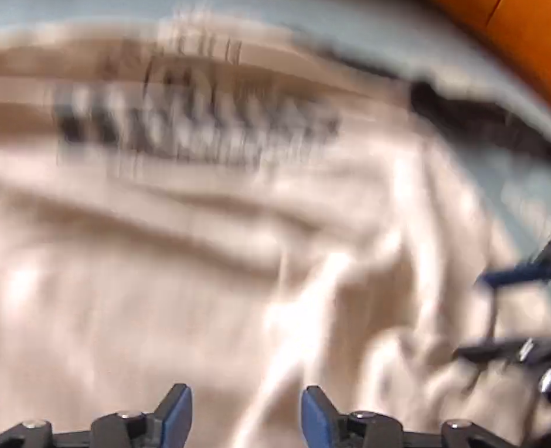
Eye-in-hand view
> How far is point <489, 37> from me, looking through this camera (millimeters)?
~897mm
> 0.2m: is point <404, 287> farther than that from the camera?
Yes
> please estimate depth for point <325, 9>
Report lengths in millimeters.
~693mm
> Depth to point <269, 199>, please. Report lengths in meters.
~0.273m
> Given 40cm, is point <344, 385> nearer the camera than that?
Yes
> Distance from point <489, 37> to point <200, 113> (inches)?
~35.1in
